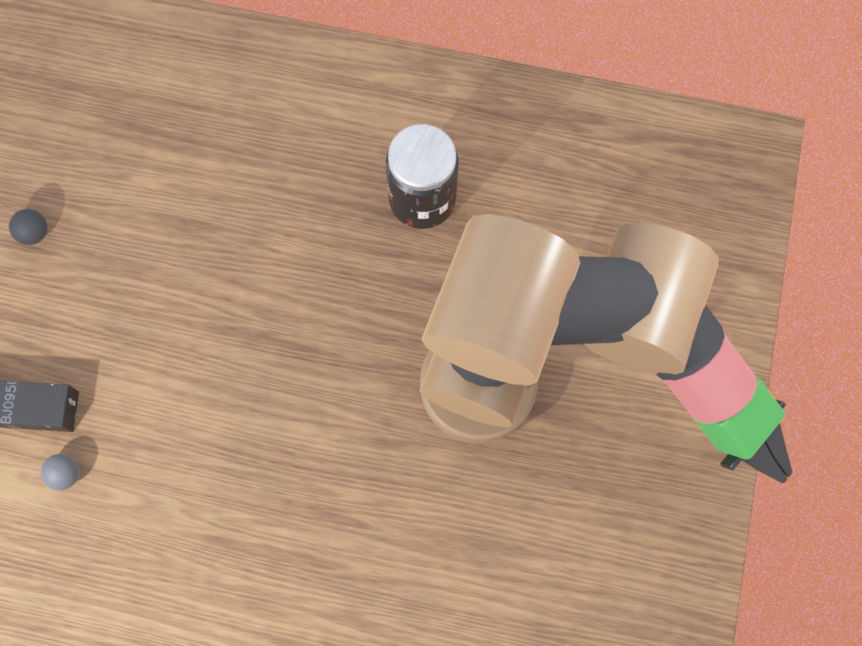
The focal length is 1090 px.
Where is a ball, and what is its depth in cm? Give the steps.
Location: (28, 227)
Edge pixels: (28, 209), (28, 245)
Size in pixels = 245 − 209 = 36 px
Physical size ≈ 4.1 cm
Depth = focal length × physical size / size in pixels = 1090 × 4.1 / 36 = 124.1 cm
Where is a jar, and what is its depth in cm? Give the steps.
Location: (422, 176)
Edge pixels: (387, 176), (457, 176)
Size in pixels = 457 − 387 = 70 px
Physical size ≈ 7.7 cm
Depth = focal length × physical size / size in pixels = 1090 × 7.7 / 70 = 119.9 cm
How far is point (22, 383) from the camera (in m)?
1.213
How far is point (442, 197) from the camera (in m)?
1.218
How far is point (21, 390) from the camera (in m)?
1.211
